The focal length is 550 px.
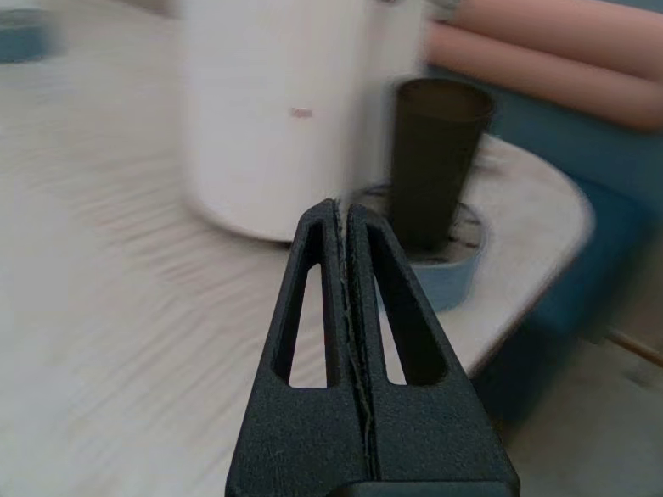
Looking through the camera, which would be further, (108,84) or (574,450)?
(574,450)

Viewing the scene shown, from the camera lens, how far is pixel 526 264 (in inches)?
20.40

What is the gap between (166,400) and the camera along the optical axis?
370mm

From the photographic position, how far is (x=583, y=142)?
126.4 cm

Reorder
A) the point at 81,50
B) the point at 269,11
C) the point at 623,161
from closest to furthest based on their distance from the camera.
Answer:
the point at 269,11, the point at 81,50, the point at 623,161

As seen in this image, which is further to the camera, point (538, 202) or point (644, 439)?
point (644, 439)

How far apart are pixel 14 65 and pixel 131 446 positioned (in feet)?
2.414

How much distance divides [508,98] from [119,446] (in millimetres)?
1190

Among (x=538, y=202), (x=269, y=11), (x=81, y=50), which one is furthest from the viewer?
(x=81, y=50)

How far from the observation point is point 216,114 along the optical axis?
1.455 feet

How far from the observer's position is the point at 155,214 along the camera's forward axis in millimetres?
543

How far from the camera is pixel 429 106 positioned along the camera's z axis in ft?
1.407

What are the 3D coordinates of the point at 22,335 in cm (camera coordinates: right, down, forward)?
(-23.6, 6.6, 40.2)

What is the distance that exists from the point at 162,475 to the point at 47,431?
8.4 centimetres

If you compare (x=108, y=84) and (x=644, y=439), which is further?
(x=644, y=439)

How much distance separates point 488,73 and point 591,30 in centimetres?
21.2

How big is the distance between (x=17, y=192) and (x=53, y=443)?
1.058 feet

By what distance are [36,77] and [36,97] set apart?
0.257ft

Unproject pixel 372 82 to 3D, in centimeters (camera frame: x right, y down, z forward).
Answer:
(3.0, -12.8, 42.8)

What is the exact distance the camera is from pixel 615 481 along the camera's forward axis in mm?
1212

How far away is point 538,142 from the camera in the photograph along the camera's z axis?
1.310 m

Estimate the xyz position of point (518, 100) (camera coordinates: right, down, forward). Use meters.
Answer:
(0.419, -0.336, 1.280)

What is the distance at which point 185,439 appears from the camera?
0.348m
